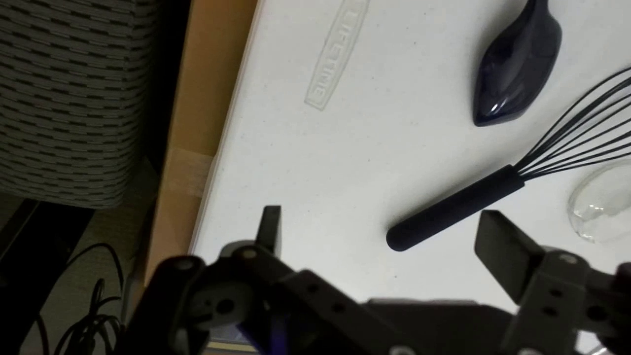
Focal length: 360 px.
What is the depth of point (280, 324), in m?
0.10
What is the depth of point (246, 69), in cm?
23.9
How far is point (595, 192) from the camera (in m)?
0.35
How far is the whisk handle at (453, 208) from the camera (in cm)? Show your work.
Actual size: about 12.9 cm
Edges: (388, 244), (518, 174)
Apparent size = sqrt((518 - 388)^2 + (244 - 174)^2) = 148 px
Depth = focal length * actual size / apparent size = 360 * 12.9 / 148 = 31.4 cm
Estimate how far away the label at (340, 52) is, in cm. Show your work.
Actual size: about 1.8 cm
Edges: (324, 46), (349, 56)
Apparent size = sqrt((349 - 324)^2 + (56 - 46)^2) = 27 px
Depth = focal length * actual size / apparent size = 360 * 1.8 / 27 = 24.0 cm
